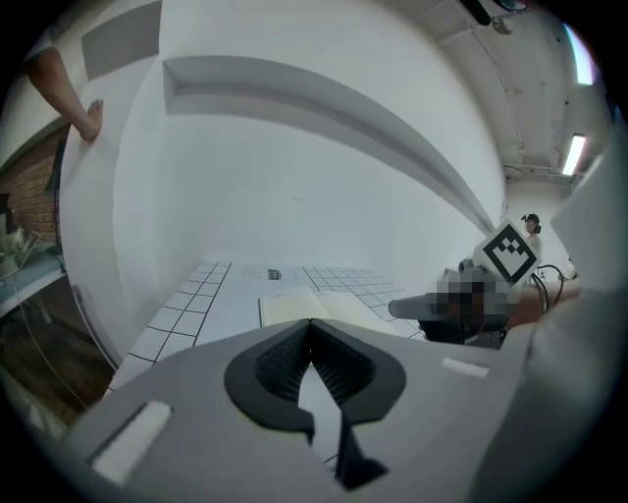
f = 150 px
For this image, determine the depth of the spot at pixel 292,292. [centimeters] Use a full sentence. In camera coordinates, the spot at pixel 292,292 has a depth of 43.2 centimeters.
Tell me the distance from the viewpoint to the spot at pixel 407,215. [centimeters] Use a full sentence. The distance between the camera and the spot at pixel 407,215 comes out to 77.9 centimeters.
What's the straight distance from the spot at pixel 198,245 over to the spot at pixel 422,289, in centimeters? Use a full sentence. The distance from the spot at pixel 198,245 to the spot at pixel 422,289 is 153.6 centimeters.
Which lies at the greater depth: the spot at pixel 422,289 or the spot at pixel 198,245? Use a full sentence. Of the spot at pixel 422,289 and the spot at pixel 198,245, the camera is farther from the spot at pixel 422,289.
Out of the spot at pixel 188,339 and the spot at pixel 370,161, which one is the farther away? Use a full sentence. Between the spot at pixel 188,339 and the spot at pixel 370,161, the more distant from the lens is the spot at pixel 370,161.
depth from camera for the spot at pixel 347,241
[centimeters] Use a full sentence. From the lens, the spot at pixel 347,241 is about 69.3 centimeters away.
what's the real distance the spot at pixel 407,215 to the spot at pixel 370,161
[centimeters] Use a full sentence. The distance separating the spot at pixel 407,215 and the spot at pixel 370,161 is roughly 39.7 centimeters.
